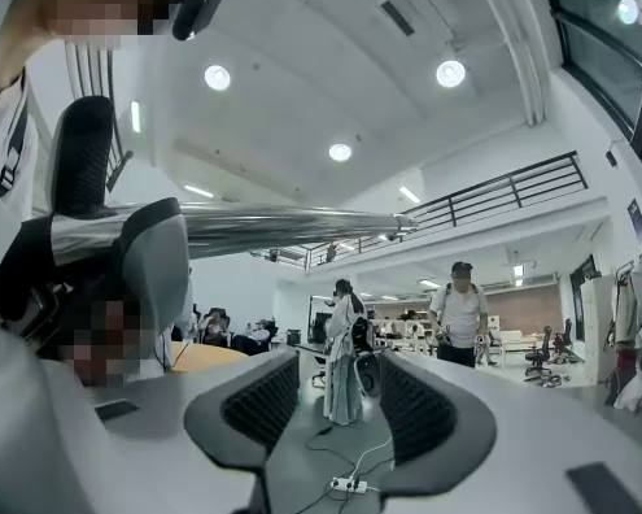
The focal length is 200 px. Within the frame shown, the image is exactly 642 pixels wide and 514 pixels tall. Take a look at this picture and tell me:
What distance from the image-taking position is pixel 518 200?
2441 millimetres

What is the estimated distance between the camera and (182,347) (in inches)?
61.90

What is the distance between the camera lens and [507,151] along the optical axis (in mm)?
2672

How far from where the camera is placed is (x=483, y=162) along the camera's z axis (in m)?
3.105

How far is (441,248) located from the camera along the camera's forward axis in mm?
3395

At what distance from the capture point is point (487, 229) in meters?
2.699
